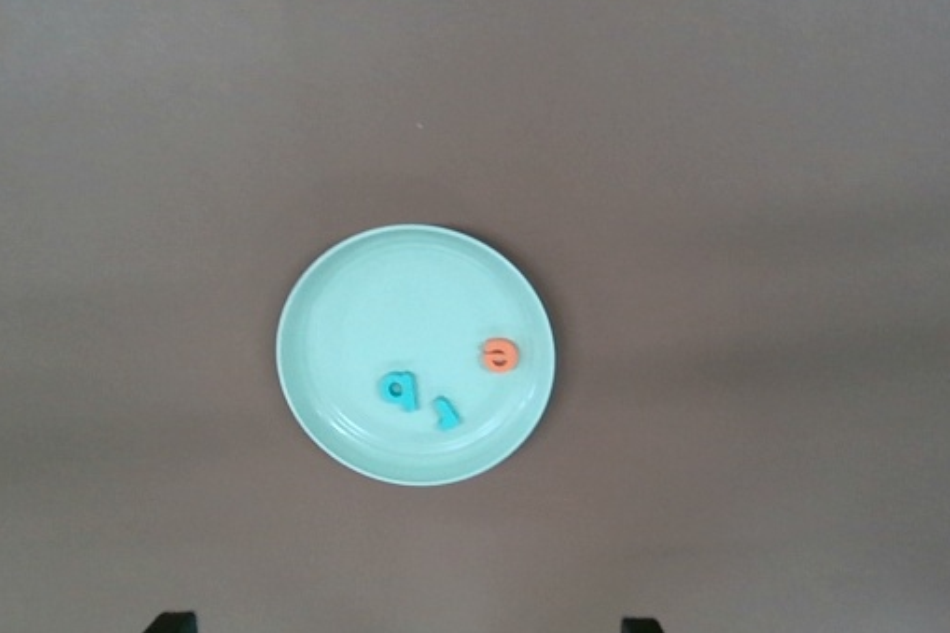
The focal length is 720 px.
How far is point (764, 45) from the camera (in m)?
0.450
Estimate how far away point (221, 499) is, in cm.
59.4
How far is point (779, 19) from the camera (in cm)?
44.4
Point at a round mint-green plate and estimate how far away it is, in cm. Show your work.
Position in the image: (404, 301)
Edges: (277, 354), (553, 354)
Size in pixels = 553 - 277 = 276 px
True size ≈ 19.7 cm
Distance from the camera = focal length × true size / size in pixels = 720 × 19.7 / 276 = 51.4 cm
